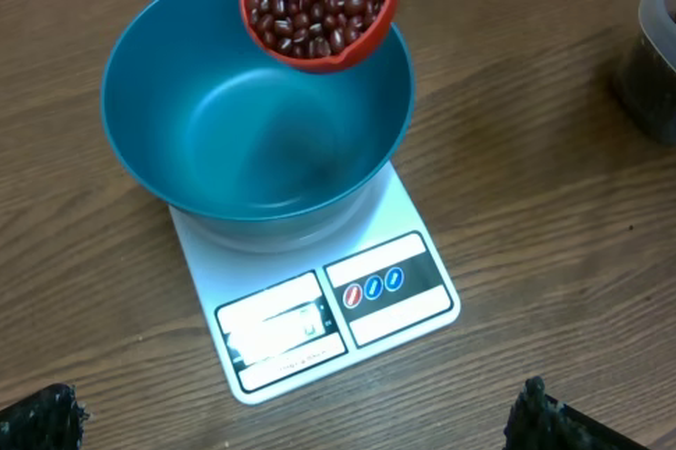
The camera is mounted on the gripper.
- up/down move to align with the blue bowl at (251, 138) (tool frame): Up: 7 mm.
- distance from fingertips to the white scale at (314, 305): 187 mm.
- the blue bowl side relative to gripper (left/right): Left.
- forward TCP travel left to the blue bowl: 232 mm.
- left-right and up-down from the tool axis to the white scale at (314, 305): Right: 8 mm; down: 82 mm.
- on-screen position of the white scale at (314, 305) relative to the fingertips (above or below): Above.
